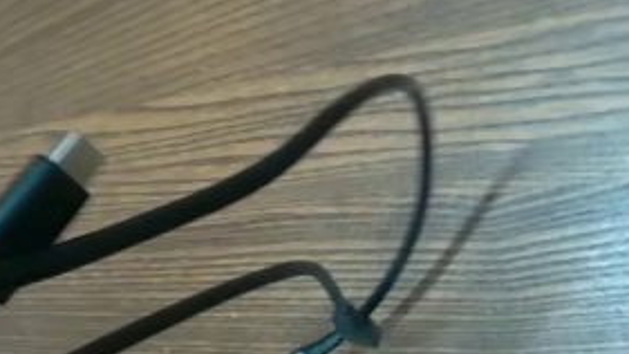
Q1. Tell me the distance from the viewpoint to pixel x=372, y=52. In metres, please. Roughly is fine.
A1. approximately 0.34 metres

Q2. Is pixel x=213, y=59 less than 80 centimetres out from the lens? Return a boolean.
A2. true

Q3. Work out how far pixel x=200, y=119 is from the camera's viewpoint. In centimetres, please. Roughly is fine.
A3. approximately 39 centimetres

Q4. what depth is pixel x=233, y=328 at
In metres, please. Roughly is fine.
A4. approximately 0.35 metres

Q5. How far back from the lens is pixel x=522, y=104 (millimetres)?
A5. approximately 300 millimetres

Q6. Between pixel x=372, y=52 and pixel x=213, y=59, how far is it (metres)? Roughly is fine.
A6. approximately 0.10 metres

